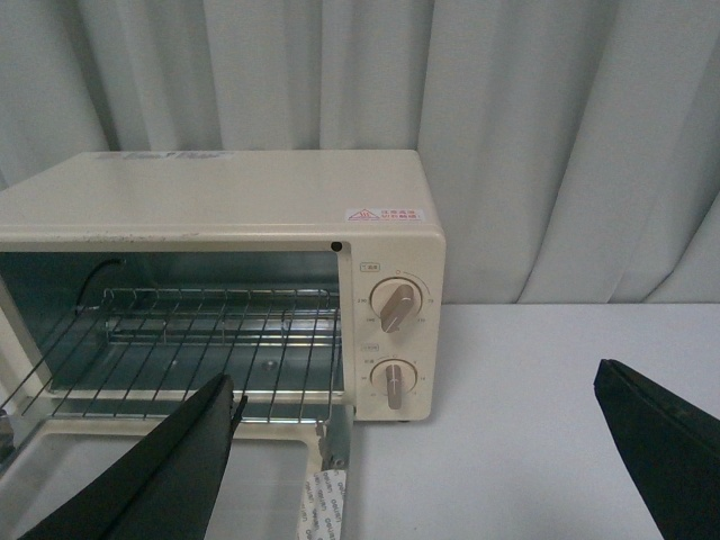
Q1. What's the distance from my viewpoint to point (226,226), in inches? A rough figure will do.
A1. 12 inches

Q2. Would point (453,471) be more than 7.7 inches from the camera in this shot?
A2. Yep

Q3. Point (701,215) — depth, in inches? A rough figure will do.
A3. 20 inches

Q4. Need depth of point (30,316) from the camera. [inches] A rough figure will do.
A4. 14 inches

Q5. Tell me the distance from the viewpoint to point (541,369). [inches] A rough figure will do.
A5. 19 inches

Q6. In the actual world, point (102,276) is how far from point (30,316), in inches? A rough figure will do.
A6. 4 inches

